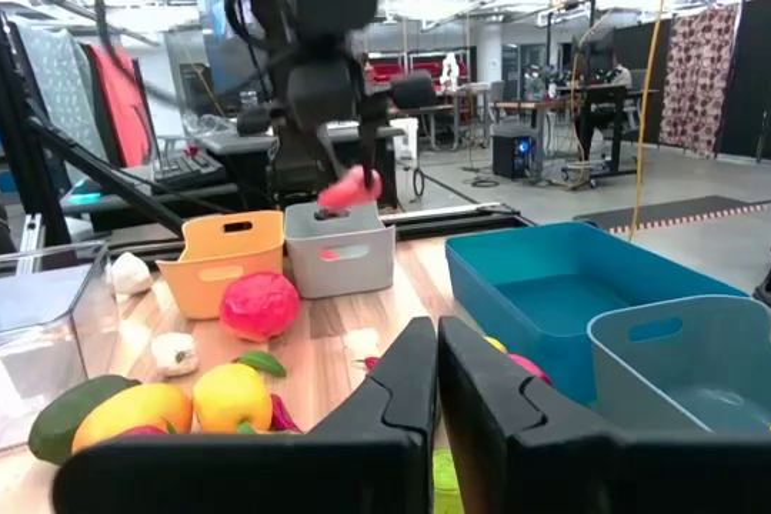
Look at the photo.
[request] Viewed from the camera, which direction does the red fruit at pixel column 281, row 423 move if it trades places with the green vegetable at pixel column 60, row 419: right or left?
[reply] left
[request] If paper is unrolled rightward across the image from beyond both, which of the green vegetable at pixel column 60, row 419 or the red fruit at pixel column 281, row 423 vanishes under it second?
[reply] the red fruit
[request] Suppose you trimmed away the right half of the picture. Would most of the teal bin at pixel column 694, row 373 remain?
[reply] no
